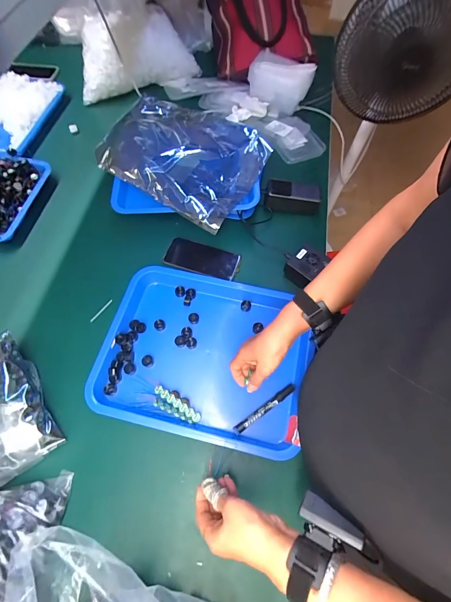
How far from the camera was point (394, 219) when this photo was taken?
0.360 metres

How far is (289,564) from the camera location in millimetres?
291

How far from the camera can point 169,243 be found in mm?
723

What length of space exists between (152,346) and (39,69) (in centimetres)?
87.3

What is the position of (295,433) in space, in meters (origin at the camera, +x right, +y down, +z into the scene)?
(0.115, 0.218, 0.492)

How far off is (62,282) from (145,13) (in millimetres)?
696

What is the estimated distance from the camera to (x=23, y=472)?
46.5 cm

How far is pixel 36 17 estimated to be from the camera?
2.718ft

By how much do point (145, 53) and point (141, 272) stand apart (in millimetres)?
680

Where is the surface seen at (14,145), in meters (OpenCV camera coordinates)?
(-0.519, -0.383, 0.735)

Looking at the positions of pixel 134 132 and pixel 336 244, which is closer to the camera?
pixel 134 132

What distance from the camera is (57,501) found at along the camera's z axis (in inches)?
17.87

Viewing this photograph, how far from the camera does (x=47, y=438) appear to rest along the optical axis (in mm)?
495

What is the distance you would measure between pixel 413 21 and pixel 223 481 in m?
0.903

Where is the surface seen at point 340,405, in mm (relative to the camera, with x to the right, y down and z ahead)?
(111, 101, 287)

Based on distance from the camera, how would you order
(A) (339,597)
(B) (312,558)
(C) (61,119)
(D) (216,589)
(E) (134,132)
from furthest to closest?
(C) (61,119), (E) (134,132), (D) (216,589), (B) (312,558), (A) (339,597)

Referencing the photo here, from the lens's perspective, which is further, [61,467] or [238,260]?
[238,260]

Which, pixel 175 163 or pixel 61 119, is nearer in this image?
pixel 175 163

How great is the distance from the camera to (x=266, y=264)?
661 millimetres

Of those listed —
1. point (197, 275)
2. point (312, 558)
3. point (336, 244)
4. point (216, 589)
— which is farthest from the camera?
point (336, 244)

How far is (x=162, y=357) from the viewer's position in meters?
0.567

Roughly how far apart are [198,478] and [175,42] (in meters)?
1.027

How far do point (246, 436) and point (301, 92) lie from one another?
2.815ft
